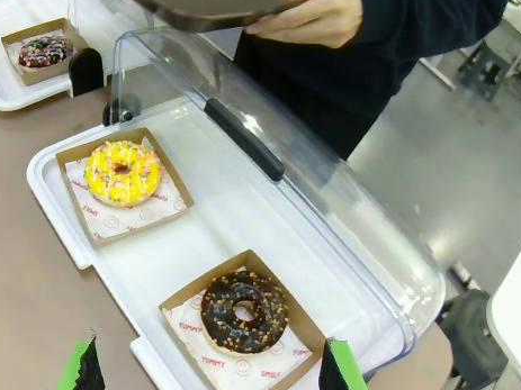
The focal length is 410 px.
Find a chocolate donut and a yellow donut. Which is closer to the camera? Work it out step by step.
Chocolate donut: pixel (252, 290), depth ≈ 42.6 cm
Yellow donut: pixel (123, 172), depth ≈ 49.8 cm
Compare the depths: 42.6 < 49.8
Closer: chocolate donut
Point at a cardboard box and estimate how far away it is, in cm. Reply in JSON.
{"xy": [303, 324], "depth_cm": 43.0}
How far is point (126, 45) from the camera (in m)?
0.42
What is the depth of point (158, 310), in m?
0.43
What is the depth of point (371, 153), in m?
2.03
